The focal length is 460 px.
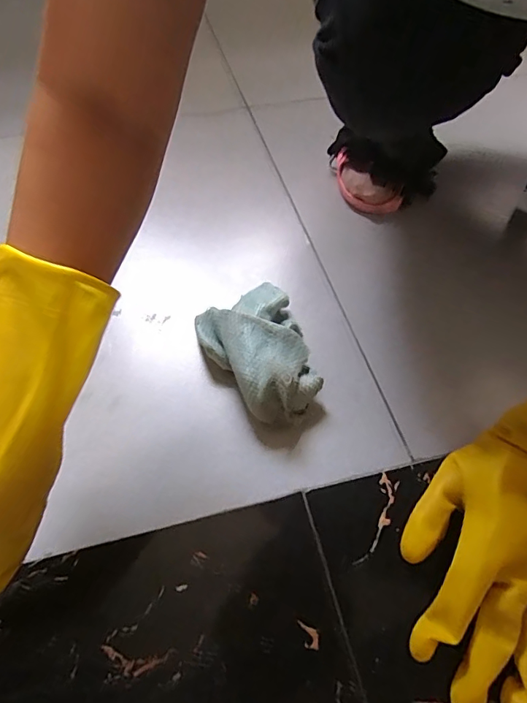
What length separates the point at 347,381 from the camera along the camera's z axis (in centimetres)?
41.3

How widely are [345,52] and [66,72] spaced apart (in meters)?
0.172

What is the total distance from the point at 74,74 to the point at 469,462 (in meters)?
0.341

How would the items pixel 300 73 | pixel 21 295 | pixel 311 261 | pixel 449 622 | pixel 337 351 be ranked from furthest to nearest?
pixel 300 73 → pixel 311 261 → pixel 337 351 → pixel 449 622 → pixel 21 295

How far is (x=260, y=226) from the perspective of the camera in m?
0.539

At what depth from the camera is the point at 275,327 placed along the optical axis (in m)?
0.398

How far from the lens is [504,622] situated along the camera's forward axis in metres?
0.271

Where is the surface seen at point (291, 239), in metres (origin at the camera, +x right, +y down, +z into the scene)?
(0.032, -0.129, 0.533)

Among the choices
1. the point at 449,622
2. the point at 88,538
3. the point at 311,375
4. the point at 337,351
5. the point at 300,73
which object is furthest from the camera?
the point at 300,73

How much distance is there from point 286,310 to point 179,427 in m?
0.156

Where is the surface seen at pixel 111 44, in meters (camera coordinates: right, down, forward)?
(-0.082, -0.165, 0.249)

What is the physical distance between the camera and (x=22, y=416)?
0.767ft

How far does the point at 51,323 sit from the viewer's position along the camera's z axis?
236 mm

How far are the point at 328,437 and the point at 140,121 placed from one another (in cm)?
26.5

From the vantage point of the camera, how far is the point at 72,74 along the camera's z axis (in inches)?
9.86

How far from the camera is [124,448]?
37.9 cm

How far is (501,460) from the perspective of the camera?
306 millimetres

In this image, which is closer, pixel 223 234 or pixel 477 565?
pixel 477 565

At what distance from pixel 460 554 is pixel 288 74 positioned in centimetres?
69.6

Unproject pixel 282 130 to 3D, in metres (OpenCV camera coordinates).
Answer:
(0.027, -0.314, 0.661)

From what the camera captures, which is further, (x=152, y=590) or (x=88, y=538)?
(x=152, y=590)

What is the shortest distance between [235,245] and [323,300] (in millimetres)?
126

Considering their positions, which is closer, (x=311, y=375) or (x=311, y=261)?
(x=311, y=375)
